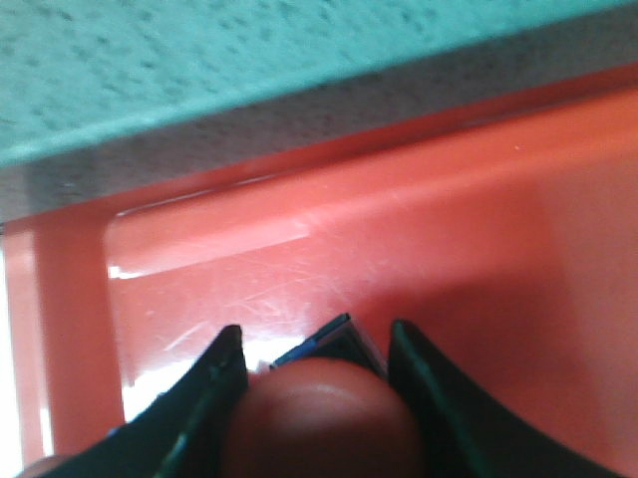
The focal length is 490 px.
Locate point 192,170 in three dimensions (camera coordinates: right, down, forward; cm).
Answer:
(-3.6, -1.7, 14.4)

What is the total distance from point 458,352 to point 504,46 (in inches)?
4.41

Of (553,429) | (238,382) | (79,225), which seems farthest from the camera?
(79,225)

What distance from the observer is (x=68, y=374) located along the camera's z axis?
0.176m

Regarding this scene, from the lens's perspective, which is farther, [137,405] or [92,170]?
[137,405]

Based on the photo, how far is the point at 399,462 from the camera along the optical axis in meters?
0.084

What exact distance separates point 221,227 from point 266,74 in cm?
10.2

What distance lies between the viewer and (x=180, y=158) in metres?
0.131

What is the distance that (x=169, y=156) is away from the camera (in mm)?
128

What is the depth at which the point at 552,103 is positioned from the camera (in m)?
0.182

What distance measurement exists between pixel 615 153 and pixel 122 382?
0.205 m

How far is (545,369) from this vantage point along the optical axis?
0.174 m

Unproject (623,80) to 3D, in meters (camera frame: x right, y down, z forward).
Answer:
(0.106, -0.051, 0.171)

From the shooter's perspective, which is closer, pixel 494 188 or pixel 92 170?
pixel 92 170

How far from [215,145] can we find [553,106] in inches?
5.13

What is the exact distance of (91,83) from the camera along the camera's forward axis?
11.0cm

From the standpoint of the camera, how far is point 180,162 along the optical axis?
0.135 metres

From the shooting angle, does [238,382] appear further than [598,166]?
No

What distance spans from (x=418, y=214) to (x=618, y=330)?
0.079 meters

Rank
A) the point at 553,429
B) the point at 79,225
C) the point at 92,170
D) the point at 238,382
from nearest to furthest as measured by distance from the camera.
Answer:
the point at 238,382, the point at 92,170, the point at 553,429, the point at 79,225

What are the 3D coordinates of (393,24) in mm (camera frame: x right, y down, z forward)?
(16, -42, 102)

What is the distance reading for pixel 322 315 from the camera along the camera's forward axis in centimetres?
18.7

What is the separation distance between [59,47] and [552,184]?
164 mm
